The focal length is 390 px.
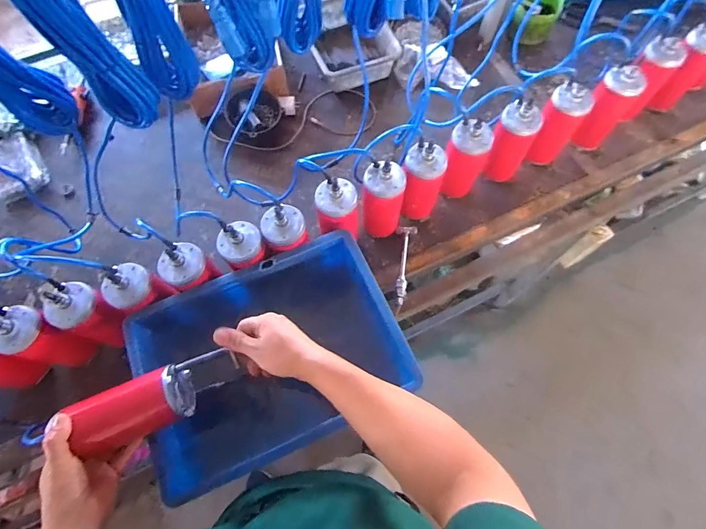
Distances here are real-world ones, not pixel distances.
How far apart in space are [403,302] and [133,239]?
1.791ft

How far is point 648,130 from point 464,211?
0.494 meters

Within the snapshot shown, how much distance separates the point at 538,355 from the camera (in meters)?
1.772

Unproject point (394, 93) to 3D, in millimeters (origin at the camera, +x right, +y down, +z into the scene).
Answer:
(104, -428, 968)

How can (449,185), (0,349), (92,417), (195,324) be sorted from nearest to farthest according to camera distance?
(92,417)
(0,349)
(195,324)
(449,185)

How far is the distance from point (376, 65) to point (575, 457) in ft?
5.437

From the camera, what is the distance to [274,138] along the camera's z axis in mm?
955

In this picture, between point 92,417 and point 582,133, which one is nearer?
point 92,417

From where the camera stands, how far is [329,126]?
0.915 meters

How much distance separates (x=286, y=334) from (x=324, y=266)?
0.255 meters

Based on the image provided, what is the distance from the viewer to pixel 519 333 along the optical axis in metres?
1.830

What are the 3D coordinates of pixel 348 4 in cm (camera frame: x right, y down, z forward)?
(-0.7, -38.9, 57.8)

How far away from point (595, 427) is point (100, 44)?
6.308 ft

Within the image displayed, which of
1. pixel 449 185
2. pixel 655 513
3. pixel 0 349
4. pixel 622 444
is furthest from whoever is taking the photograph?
pixel 622 444

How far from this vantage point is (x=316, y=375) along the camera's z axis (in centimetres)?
48.5

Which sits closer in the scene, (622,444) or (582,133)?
(582,133)

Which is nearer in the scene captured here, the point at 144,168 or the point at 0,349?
the point at 0,349

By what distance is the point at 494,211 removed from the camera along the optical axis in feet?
2.781

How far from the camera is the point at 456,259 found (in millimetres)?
803

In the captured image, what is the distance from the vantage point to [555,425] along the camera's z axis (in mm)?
1673

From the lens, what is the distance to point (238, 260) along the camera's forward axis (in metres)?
0.632

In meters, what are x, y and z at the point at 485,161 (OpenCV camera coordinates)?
(0.275, -0.214, 0.806)

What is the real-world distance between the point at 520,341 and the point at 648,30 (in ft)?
4.356
